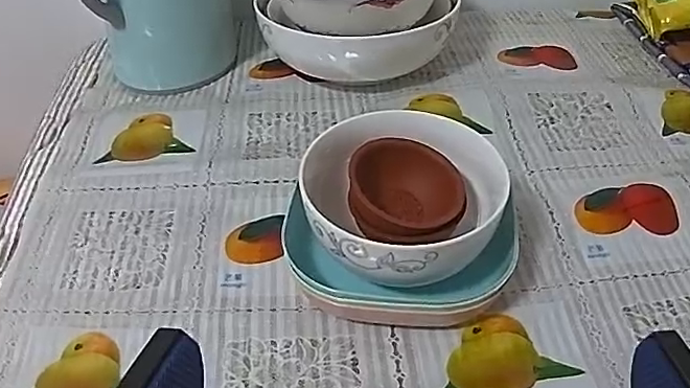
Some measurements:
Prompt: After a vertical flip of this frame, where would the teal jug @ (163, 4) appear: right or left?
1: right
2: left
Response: 2

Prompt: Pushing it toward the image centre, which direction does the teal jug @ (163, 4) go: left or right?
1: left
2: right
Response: 2

